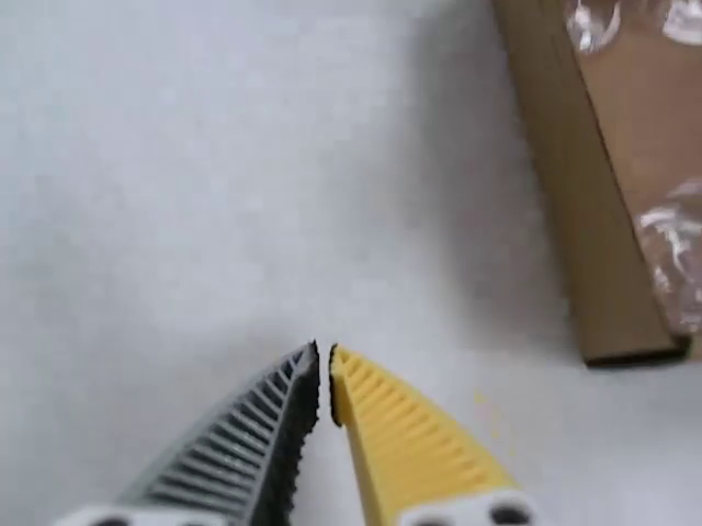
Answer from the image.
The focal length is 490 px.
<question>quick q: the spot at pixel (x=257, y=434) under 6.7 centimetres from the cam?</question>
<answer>No.</answer>
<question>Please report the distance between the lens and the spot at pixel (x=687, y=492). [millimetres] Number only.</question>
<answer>159</answer>
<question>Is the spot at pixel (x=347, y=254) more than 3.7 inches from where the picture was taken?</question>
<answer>Yes.</answer>
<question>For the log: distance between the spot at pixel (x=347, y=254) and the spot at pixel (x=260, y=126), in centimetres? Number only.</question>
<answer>6.5</answer>
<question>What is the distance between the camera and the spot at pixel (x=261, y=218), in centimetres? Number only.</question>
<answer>19.3</answer>
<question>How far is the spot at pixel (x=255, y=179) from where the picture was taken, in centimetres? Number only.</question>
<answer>19.7</answer>
